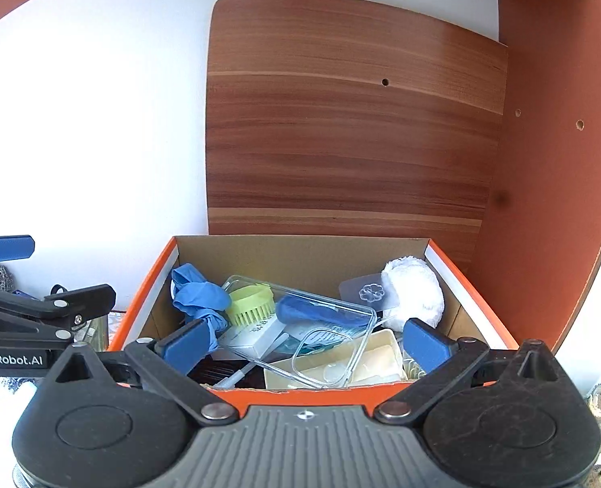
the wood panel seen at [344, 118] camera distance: 25.7 centimeters
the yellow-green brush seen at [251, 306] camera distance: 27.1 centimeters
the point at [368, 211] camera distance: 29.9 centimeters
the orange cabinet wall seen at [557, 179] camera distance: 18.8 centimeters
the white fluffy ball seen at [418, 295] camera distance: 24.8 centimeters
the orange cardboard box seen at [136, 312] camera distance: 18.8 centimeters
